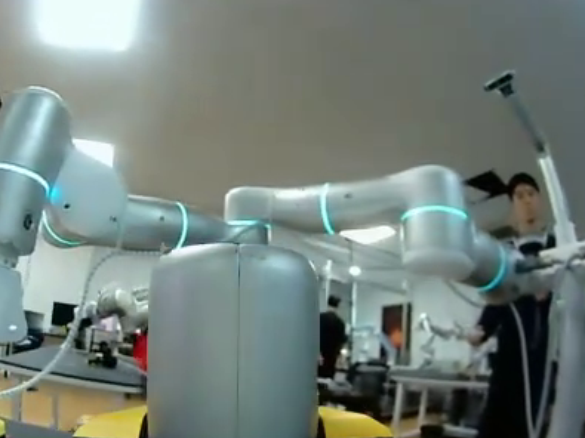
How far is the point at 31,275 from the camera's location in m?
3.34

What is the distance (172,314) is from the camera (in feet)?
0.23

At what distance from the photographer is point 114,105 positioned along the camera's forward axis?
212.7 cm

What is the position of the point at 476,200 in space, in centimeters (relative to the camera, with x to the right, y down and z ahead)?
(219.8, -31.3, 329.5)

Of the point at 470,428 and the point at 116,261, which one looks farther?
the point at 116,261

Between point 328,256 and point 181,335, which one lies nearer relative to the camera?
point 181,335

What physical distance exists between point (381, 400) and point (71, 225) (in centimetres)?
250.4

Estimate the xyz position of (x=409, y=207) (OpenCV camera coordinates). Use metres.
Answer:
(0.203, -0.025, 0.518)

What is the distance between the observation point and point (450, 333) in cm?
332.7

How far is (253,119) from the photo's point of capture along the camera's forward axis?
2.46 metres

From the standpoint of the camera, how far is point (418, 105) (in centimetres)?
218.5

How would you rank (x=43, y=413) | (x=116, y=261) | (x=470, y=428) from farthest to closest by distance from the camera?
(x=116, y=261)
(x=470, y=428)
(x=43, y=413)

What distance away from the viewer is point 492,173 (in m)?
2.76

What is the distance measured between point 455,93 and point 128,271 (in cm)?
460.0

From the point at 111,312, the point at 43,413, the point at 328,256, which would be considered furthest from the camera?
the point at 328,256

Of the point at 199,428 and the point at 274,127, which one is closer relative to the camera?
the point at 199,428

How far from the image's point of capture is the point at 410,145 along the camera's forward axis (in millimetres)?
2646

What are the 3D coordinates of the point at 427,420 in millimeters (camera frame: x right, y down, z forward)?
(1699, 2216, 2868)

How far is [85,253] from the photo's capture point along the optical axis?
3.92m

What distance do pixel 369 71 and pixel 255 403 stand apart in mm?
2228

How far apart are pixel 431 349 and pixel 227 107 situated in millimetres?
3131

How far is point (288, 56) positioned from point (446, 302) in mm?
4100

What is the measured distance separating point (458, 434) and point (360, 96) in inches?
129.10
